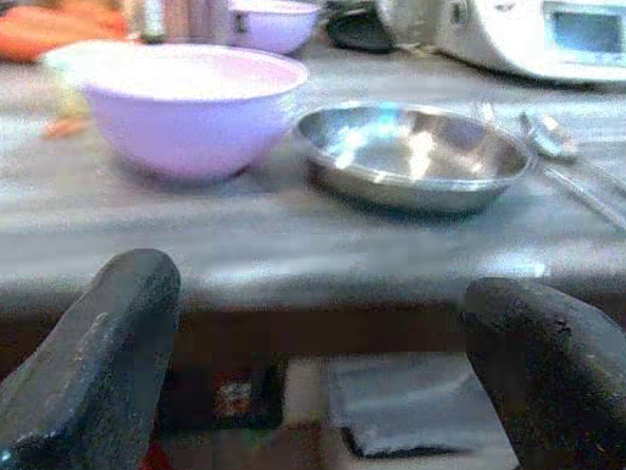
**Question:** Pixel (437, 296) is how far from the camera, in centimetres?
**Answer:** 25.4 cm

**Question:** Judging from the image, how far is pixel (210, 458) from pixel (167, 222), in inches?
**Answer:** 31.1 in

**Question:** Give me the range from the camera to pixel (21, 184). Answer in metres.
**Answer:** 0.293 m

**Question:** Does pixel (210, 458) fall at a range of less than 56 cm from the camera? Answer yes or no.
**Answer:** no

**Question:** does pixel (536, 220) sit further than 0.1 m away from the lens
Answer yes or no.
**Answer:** yes

